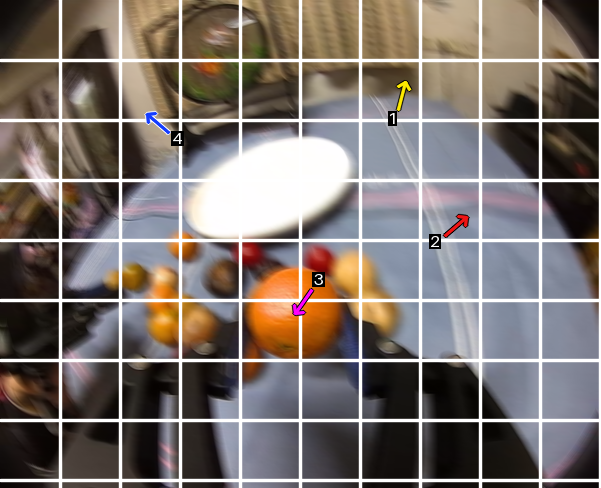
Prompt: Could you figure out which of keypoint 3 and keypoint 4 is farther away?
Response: keypoint 4

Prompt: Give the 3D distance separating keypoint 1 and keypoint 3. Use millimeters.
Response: 1242

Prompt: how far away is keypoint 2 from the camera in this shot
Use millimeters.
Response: 220

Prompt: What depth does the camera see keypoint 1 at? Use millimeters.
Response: 839

